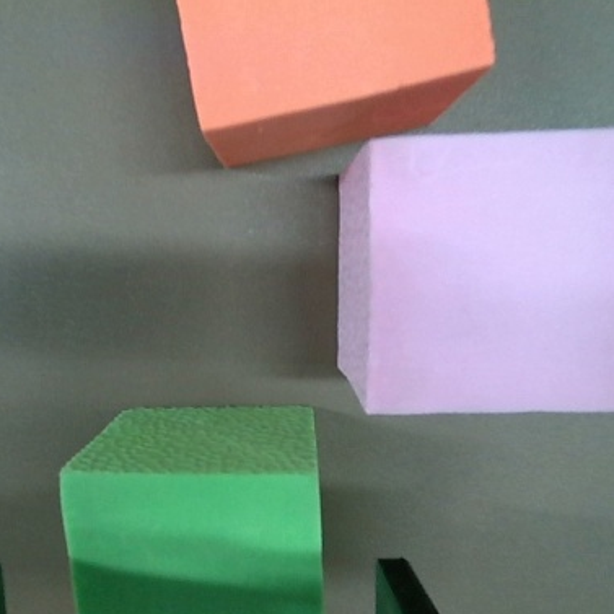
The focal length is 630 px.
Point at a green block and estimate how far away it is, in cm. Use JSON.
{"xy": [197, 575], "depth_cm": 13.9}
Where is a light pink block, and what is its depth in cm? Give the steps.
Position in the image: (507, 272)
Edges: (508, 133), (511, 413)
Size in the image = sqrt((511 - 508)^2 + (413 - 133)^2) = 280 px
Real size ≈ 5.9 cm
Distance from the camera = focal length * real size / size in the image = 630 * 5.9 / 280 = 13.3 cm
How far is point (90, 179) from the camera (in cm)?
19.5
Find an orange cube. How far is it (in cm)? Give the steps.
Position in the image: (326, 38)
Edges: (187, 58), (489, 14)
Size in the image = sqrt((489 - 187)^2 + (58 - 14)^2) = 305 px
Real size ≈ 6.1 cm
Distance from the camera = focal length * real size / size in the image = 630 * 6.1 / 305 = 12.6 cm
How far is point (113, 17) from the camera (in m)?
0.188
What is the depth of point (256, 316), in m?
0.196
